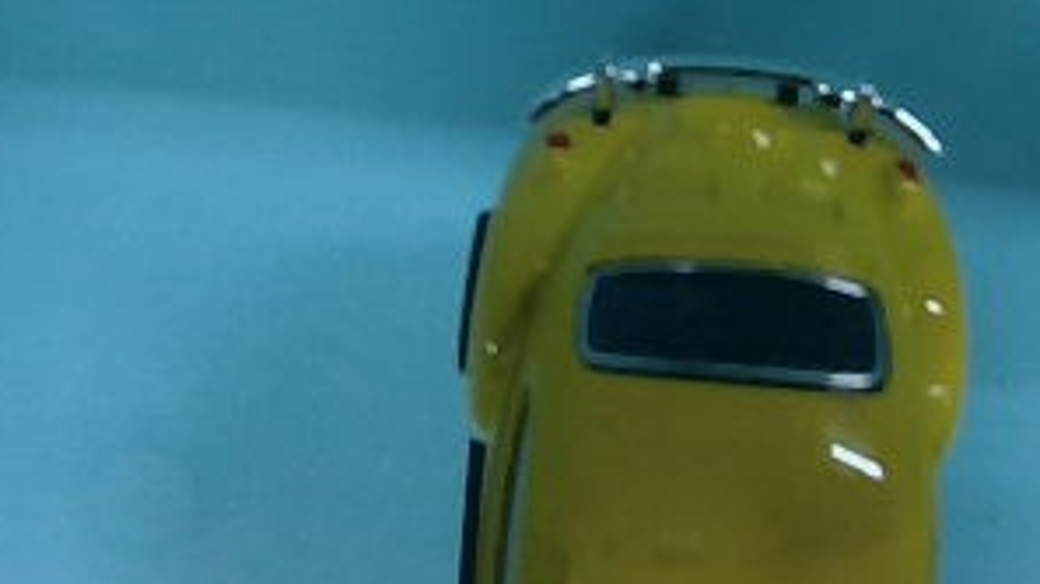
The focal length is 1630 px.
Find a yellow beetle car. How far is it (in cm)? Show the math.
Location: (716, 316)
Edge pixels: (475, 518), (937, 532)
Size in the image = √((937 − 475)² + (532 − 518)²) = 462 px
Actual size ≈ 4.1 cm
Depth = focal length × actual size ÷ size in the image = 1630 × 4.1 ÷ 462 = 14.5 cm
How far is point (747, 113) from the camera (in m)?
0.154
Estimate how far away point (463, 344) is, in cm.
16.3
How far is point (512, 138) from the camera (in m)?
0.196
